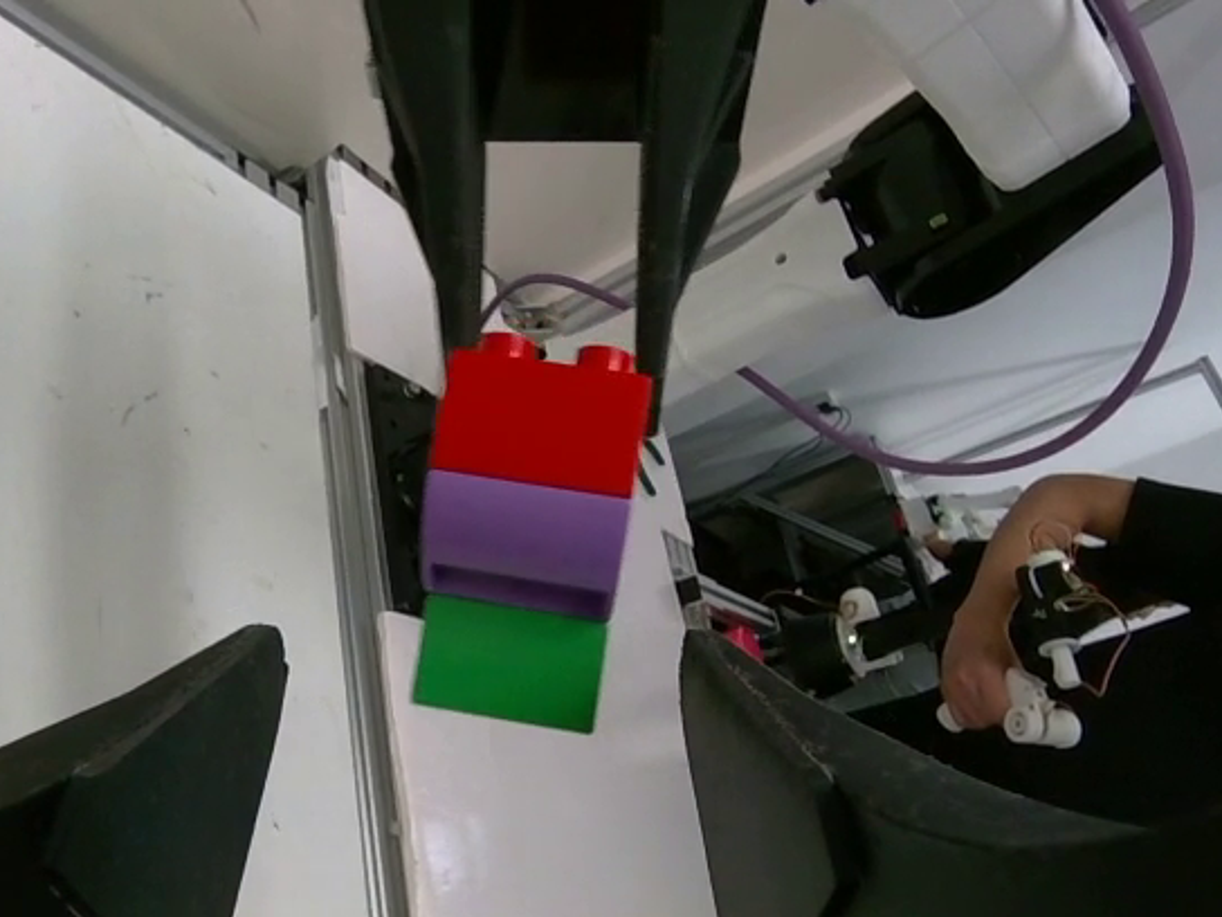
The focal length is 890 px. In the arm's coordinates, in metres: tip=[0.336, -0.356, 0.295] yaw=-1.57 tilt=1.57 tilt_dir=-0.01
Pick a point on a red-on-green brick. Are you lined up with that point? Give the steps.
Red-on-green brick: pixel (517, 664)
Where the gripper would land if lowered vertically: (476, 647)
Error right in the picture ≈ 0.004 m
Error up in the picture ≈ -0.004 m
Picture right, in the arm's axes = (cos(yaw), sin(yaw)) = (cos(-1.57), sin(-1.57)) = (0.001, -1.000)
Picture up, in the arm's axes = (-sin(yaw), cos(yaw)) = (1.000, 0.001)
Move = error right * picture right + error up * picture up = 0.004 * (0.001, -1.000) + (-0.004) * (1.000, 0.001) = (-0.004, -0.004) m
Goal = tip + move = (0.336, -0.356) + (-0.004, -0.004) = (0.332, -0.360) m
Length of the move = sqrt((-0.004)^2 + (-0.004)^2) = 0.006 m
Lined up (within 0.02 m)? 0.006 < 0.02, so yes
